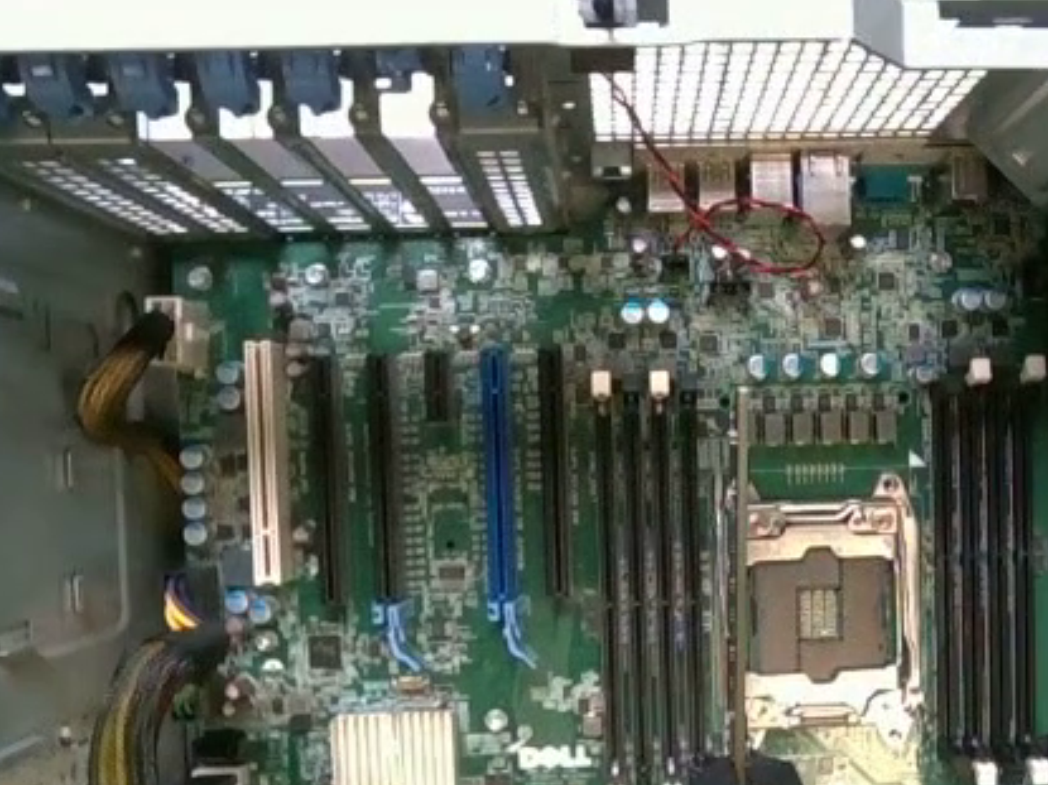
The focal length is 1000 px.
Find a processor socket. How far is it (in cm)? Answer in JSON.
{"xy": [834, 584], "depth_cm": 36.9}
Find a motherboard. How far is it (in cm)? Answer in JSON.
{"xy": [559, 518], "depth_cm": 35.8}
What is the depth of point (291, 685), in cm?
36.5
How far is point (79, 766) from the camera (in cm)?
30.3
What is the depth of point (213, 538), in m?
0.359
